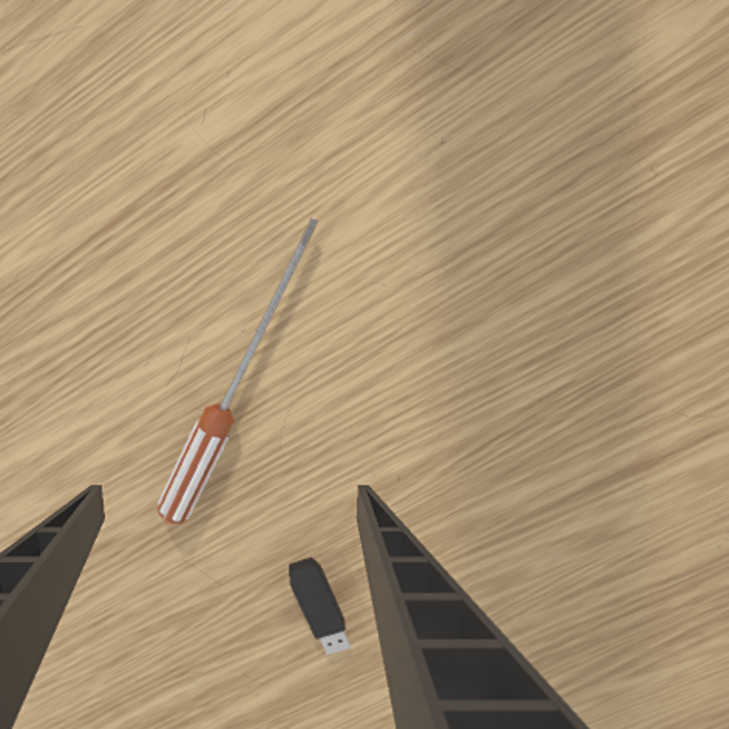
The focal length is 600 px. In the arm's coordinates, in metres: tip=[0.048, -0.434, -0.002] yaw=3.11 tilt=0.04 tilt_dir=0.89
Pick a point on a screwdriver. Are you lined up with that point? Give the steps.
Screwdriver: at (217, 419)
Where the gripper would land: (253, 380)
Offset right in the image ≈ -0.015 m
Offset up in the image ≈ -0.011 m
Image right, in the arm's axes = (cos(yaw), sin(yaw)) = (cos(3.11), sin(3.11)) = (-1.000, 0.032)
Image up, in the arm's axes = (-sin(yaw), cos(yaw)) = (-0.032, -1.000)
Move = offset right × image right + offset up × image up = -0.015 × (-1.000, 0.032) + (-0.011) × (-0.032, -1.000) = (0.015, 0.011) m
Target = tip + move = (0.048, -0.434) + (0.015, 0.011) = (0.063, -0.423) m
Distance to move = √(0.015² + 0.011²) = 0.019 m
Lined up (within 0.02 m)? 0.019 < 0.02, so yes
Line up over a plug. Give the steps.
Plug: at (318, 604)
Where the gripper would land: (253, 380)
Offset right in the image ≈ 0.028 m
Offset up in the image ≈ -0.106 m
Image right, in the arm's axes = (cos(yaw), sin(yaw)) = (cos(3.11), sin(3.11)) = (-1.000, 0.032)
Image up, in the arm's axes = (-sin(yaw), cos(yaw)) = (-0.032, -1.000)
Move = offset right × image right + offset up × image up = 0.028 × (-1.000, 0.032) + (-0.106) × (-0.032, -1.000) = (-0.025, 0.107) m
Target = tip + move = (0.048, -0.434) + (-0.025, 0.107) = (0.023, -0.327) m
Distance to move = √((-0.025)² + 0.107²) = 0.110 m
Already lined up (within 0.02 m)? 0.110 ≥ 0.02, so no
